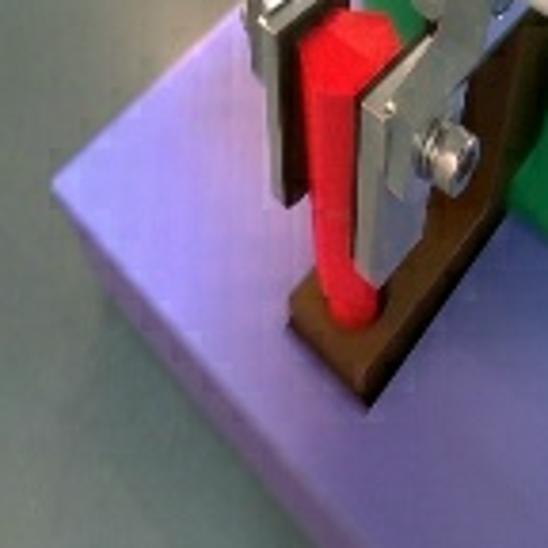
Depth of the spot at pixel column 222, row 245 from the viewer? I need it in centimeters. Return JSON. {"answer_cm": 20.2}
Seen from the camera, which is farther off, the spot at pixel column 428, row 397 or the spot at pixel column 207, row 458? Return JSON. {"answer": "spot at pixel column 207, row 458"}
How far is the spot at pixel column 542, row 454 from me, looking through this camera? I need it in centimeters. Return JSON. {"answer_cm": 15.8}
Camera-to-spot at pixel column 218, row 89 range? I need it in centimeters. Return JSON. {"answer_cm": 23.5}
